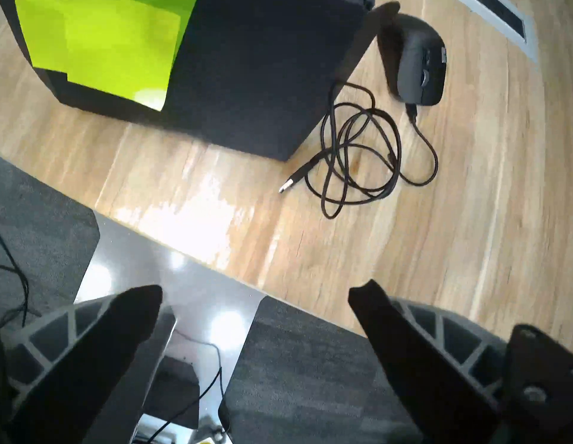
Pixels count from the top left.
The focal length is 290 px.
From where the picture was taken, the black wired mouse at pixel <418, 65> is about 29.8 cm away.
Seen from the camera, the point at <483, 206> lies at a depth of 35.2 cm.
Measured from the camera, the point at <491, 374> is 6.3 cm away.
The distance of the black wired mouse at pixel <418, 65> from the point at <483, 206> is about 18.9 cm.
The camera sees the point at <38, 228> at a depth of 83.2 cm.
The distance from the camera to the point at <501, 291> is 35.3 cm.
